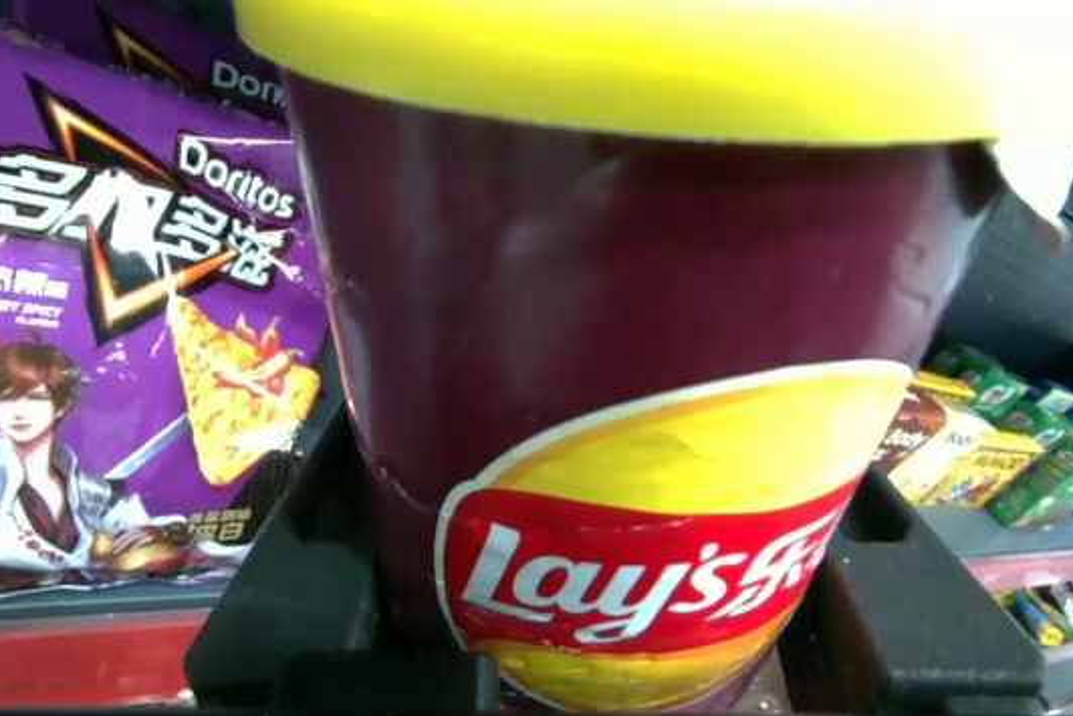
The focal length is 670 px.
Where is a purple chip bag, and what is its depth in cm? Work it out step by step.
Position in the image: (109, 323)
Endpoints: (106, 71), (106, 583)
Size in pixels = 583 − 71 = 512 px
Actual size ≈ 20.7 cm
Distance = focal length × actual size ÷ size in pixels = 670 × 20.7 ÷ 512 = 27.1 cm
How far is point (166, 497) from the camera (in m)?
0.267
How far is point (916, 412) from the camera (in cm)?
45.8
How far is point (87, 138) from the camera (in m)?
0.249
